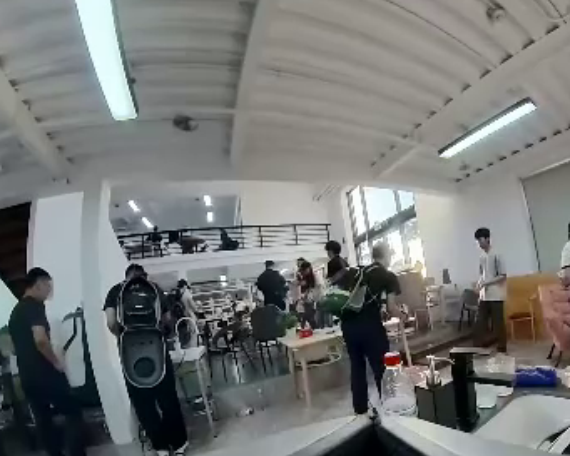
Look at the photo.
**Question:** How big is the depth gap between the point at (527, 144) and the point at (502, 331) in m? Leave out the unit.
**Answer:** 0.43

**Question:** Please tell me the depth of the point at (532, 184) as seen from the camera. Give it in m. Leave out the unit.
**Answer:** 2.91

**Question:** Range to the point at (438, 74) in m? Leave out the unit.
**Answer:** 2.09

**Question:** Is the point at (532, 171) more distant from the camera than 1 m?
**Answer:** yep

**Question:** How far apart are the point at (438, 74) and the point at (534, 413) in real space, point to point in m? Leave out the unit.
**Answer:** 2.80

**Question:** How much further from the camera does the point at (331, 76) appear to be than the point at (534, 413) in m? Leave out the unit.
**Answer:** 1.96

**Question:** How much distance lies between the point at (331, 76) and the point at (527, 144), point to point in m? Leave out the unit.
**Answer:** 3.28

